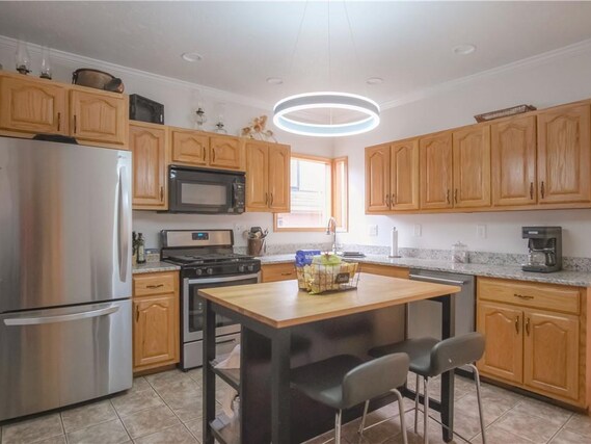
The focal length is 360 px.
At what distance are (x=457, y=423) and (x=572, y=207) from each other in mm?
1732

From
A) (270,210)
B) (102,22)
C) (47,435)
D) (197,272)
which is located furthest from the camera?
(270,210)

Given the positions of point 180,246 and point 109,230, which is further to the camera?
point 180,246

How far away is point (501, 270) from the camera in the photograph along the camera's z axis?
2.85 meters

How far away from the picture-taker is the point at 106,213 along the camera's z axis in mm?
2568

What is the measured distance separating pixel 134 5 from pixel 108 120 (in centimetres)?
87

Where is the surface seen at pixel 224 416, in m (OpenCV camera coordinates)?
(-0.40, 1.09, 2.03)

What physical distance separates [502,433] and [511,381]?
610mm

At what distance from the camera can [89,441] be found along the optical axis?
2.10 m

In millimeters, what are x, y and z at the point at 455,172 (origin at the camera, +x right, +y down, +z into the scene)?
(1465, -457, 3312)

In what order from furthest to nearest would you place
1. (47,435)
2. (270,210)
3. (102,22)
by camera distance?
(270,210) → (102,22) → (47,435)

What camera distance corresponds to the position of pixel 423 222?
3953 mm

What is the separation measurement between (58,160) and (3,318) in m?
1.04

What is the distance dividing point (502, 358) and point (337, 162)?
10.1ft

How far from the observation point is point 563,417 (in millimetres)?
2357

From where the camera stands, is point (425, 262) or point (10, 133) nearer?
point (10, 133)

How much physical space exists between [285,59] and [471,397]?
3.07 m

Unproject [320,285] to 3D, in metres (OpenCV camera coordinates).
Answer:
(0.13, 0.33, 1.87)

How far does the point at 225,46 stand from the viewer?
2.94 meters

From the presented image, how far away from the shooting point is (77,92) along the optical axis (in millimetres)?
2729

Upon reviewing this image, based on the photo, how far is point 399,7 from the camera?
7.87 feet

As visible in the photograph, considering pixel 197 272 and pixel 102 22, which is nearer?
pixel 102 22

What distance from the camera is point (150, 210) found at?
346 cm
